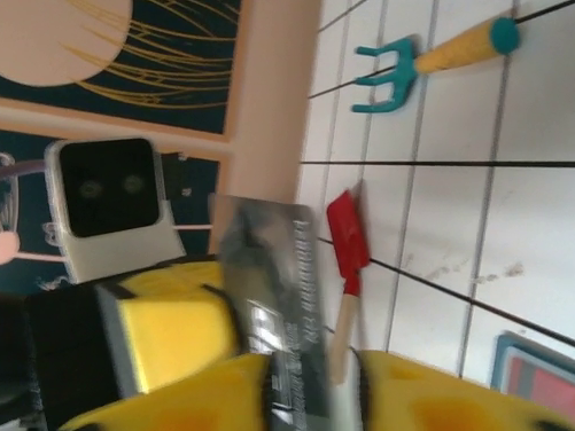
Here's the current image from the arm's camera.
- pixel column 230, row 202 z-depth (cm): 12.6
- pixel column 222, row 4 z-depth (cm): 71.3
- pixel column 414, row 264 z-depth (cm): 39.3
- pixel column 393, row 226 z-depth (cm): 43.3
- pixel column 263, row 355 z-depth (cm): 9.2
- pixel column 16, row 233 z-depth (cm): 65.3
